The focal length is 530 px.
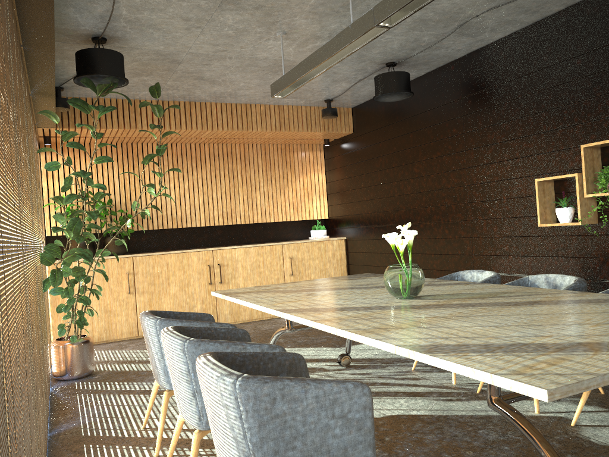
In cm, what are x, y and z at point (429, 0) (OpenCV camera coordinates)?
(80, -146, 339)

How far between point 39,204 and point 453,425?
522 centimetres

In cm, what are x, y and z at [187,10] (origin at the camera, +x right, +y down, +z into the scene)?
(-104, -195, 471)

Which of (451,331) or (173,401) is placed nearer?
(451,331)

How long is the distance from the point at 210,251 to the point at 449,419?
537 cm

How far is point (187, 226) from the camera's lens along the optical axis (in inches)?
354

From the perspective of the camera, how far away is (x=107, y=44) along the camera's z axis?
5.39 m

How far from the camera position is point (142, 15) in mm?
4740

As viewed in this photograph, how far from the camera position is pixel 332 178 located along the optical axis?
988cm

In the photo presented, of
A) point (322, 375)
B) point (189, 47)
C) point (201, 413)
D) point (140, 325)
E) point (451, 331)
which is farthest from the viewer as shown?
point (140, 325)

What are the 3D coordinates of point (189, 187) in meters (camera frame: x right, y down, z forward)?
(-1.96, -0.69, 8.99)

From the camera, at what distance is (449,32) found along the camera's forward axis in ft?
18.8

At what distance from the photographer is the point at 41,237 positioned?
20.6ft

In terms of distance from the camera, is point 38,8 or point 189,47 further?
point 189,47

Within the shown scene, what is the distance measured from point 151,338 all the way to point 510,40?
495 centimetres

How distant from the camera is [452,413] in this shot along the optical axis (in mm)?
3998

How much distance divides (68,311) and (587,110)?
5.68 m

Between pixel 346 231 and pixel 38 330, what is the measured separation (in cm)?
641

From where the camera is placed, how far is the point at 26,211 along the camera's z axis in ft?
10.7

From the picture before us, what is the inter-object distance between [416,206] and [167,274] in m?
3.93

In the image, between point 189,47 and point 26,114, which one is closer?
point 26,114

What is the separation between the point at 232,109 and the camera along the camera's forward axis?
816 centimetres

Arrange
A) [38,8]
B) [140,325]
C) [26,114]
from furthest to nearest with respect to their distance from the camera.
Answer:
[140,325] → [26,114] → [38,8]
